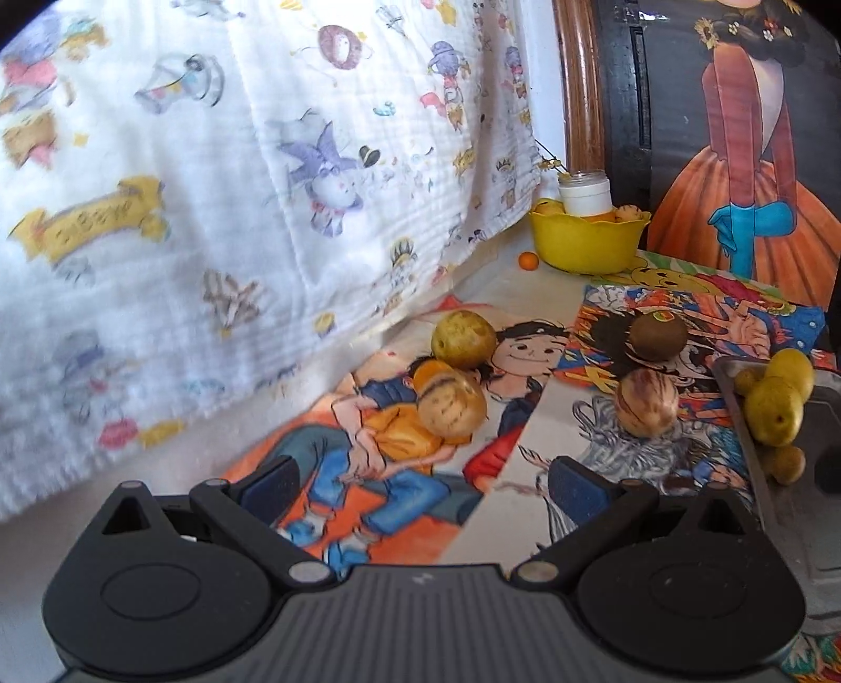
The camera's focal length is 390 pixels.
How wide is the striped fruit from the gripper's point of view?
1: 8.8cm 2: 4.8cm 3: 2.6cm
-> 2
Say the depth of the yellow bowl.
1: 52.0cm 2: 81.6cm 3: 33.2cm 4: 127.9cm
-> 1
The brown kiwi or the cartoon mats, farther from camera?
1: the brown kiwi 2: the cartoon mats
-> 1
